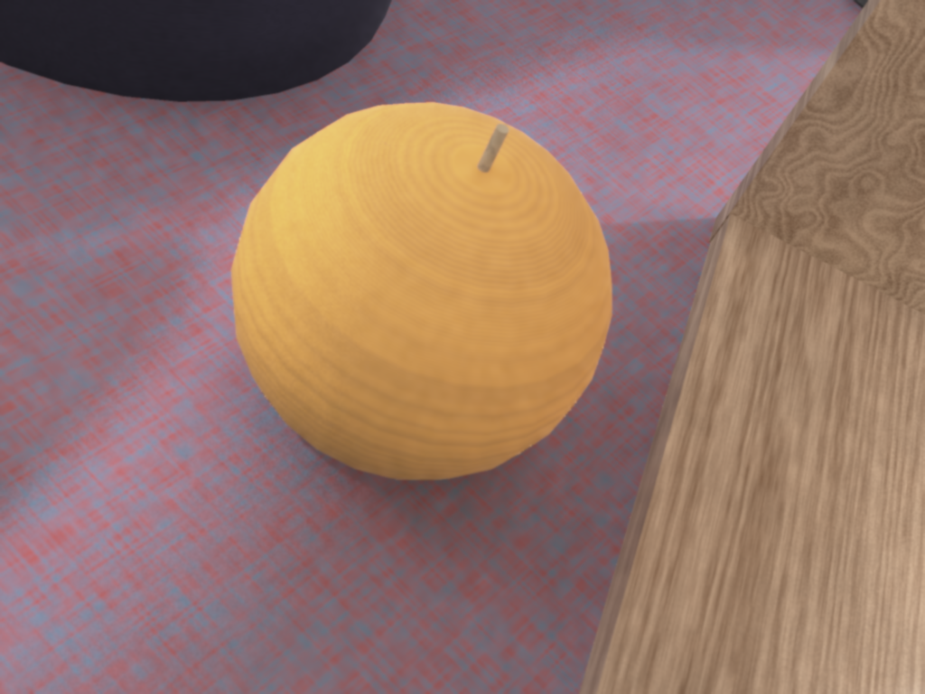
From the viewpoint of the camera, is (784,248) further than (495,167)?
Yes

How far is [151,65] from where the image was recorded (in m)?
0.317

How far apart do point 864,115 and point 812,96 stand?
1.4cm

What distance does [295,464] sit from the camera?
0.891ft

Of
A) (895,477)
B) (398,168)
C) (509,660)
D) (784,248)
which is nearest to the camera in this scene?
(398,168)

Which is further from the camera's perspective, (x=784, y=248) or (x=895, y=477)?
(x=784, y=248)

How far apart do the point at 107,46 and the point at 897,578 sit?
228mm

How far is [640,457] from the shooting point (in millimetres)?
307

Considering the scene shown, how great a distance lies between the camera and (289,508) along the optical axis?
0.264 metres

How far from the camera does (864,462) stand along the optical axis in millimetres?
315

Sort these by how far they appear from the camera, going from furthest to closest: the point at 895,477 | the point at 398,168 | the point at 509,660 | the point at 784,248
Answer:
the point at 784,248 > the point at 895,477 > the point at 509,660 > the point at 398,168

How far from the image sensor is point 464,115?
0.828 ft

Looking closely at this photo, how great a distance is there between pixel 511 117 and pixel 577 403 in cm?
10.4

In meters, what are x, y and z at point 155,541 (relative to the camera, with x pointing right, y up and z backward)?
(-0.060, -0.038, -0.249)

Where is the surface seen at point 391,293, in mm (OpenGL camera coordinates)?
(-13, 10, -226)

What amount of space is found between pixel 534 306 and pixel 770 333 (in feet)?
0.399

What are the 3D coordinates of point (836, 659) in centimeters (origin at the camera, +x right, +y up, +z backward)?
(8.1, -6.7, -27.3)

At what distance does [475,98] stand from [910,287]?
0.136 metres

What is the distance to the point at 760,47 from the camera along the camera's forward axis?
45.0 cm

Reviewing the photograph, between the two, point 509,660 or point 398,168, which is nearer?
point 398,168

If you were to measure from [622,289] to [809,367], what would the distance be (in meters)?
0.053

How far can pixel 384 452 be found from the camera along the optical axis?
0.243m

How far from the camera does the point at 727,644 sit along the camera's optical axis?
0.872ft
